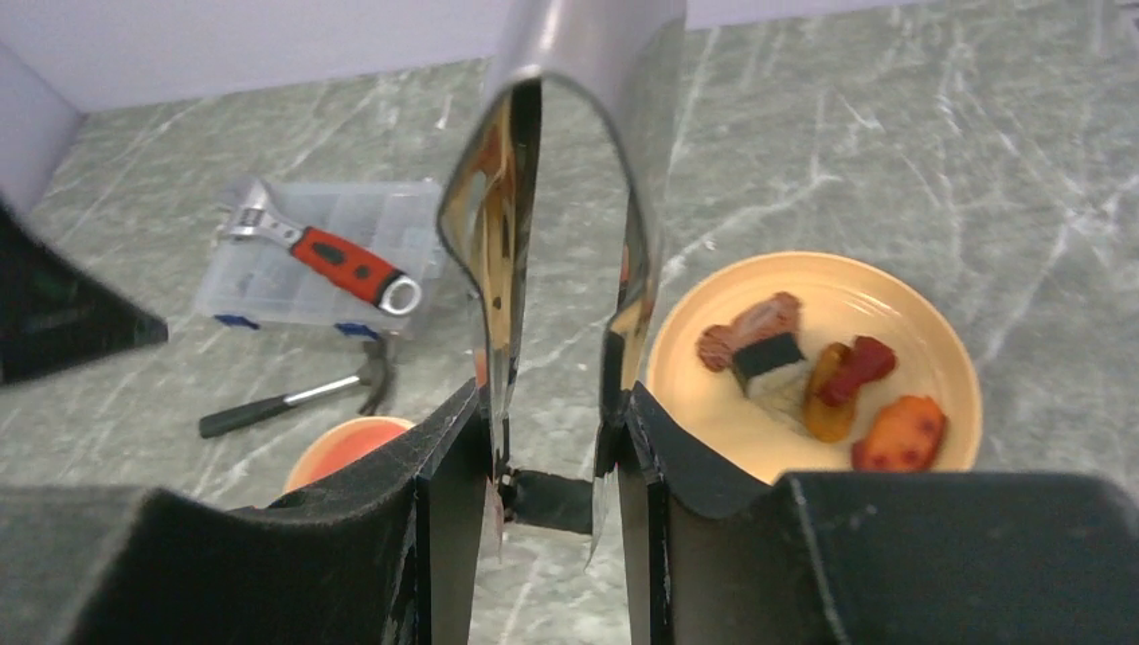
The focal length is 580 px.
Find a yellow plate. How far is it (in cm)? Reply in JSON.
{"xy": [860, 303], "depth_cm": 40.3}
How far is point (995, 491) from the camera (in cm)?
3.4
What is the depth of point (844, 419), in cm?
36.1
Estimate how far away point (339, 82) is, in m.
0.655
